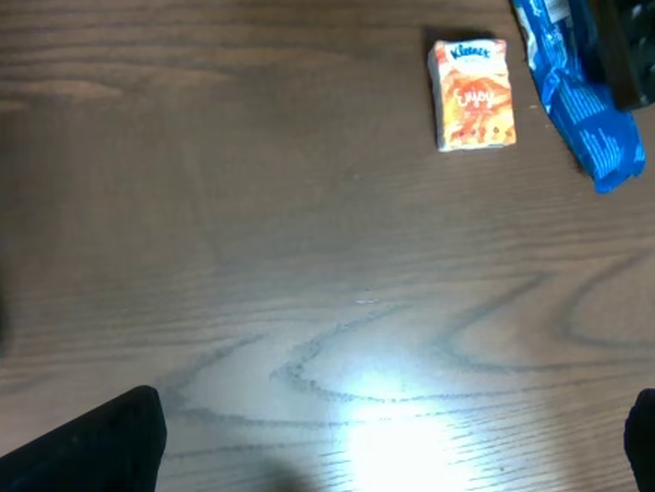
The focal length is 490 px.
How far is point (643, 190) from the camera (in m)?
0.394
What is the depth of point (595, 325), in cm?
39.2
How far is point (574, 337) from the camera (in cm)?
38.9
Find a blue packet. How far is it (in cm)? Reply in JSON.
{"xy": [597, 128], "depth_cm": 35.4}
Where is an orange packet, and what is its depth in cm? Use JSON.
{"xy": [467, 62], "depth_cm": 33.9}
